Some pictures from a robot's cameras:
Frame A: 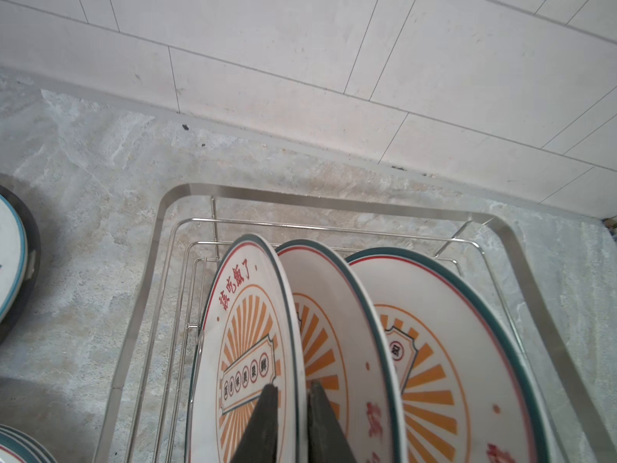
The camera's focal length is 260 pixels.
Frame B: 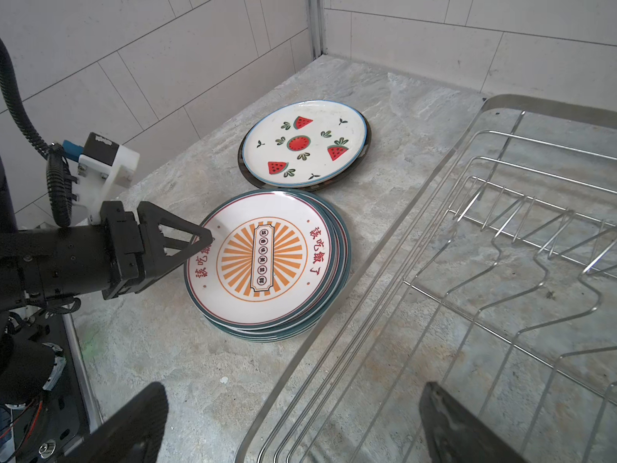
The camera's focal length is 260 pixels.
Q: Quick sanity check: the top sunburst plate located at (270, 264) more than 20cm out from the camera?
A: yes
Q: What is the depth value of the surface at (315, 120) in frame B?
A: 48.8cm
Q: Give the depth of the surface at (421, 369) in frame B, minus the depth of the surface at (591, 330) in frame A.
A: -12.4cm
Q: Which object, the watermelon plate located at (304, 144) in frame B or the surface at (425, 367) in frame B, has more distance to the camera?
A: the watermelon plate located at (304, 144) in frame B
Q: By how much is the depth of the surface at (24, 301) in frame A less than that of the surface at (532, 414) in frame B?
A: 3.0cm
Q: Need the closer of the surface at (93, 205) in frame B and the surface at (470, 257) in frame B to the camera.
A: the surface at (93, 205) in frame B
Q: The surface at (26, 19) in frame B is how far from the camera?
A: 35.8cm
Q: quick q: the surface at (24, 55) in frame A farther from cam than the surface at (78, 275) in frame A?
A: yes
